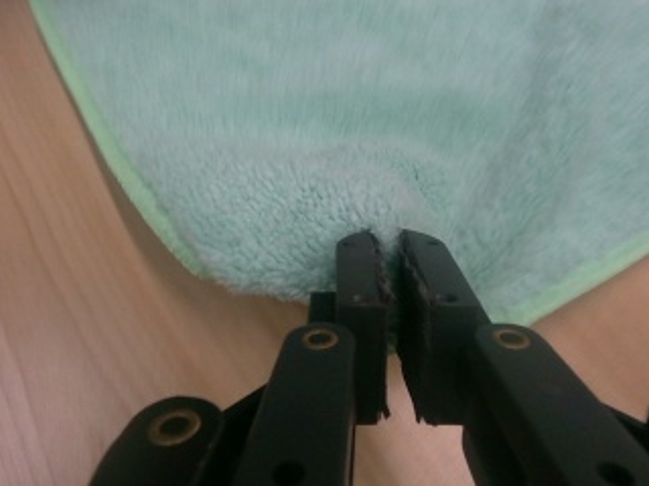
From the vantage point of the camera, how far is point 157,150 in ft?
0.490

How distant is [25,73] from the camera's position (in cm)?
17.5

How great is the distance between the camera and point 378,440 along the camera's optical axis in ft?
0.398

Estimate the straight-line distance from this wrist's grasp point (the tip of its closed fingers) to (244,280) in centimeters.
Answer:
3.6

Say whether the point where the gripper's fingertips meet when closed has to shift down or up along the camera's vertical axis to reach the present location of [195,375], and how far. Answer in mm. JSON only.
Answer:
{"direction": "down", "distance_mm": 32}

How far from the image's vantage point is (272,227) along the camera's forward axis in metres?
0.120

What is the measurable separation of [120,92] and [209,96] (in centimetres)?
3.3

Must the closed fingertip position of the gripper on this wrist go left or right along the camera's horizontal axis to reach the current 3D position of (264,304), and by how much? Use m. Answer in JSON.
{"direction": "left", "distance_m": 0.031}

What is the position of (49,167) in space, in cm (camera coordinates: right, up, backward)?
(-9.5, 2.7, -15.8)

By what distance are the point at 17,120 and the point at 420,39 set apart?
157 millimetres

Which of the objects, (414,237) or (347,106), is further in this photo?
(347,106)

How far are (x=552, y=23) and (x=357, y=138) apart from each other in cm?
10.5

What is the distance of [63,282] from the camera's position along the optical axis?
0.462 feet

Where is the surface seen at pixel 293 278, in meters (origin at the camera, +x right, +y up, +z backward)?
(-0.008, -0.009, -0.114)

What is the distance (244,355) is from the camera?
0.131m

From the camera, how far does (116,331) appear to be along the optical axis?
0.135 meters

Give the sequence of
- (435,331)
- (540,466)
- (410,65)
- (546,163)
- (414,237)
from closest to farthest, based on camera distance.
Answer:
(540,466) → (435,331) → (414,237) → (546,163) → (410,65)

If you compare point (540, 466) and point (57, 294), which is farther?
point (57, 294)

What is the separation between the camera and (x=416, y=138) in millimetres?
160

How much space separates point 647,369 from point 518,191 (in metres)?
0.067

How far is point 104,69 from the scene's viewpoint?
173mm

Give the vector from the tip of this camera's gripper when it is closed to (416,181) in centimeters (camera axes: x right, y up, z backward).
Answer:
(1.6, 2.7, -3.5)

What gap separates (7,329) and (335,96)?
132mm

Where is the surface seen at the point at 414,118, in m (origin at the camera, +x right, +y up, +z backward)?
(0.034, 0.047, -0.164)

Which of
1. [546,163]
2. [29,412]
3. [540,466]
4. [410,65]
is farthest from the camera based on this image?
[410,65]

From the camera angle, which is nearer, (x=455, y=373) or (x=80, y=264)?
(x=455, y=373)

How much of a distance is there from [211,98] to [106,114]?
38 mm
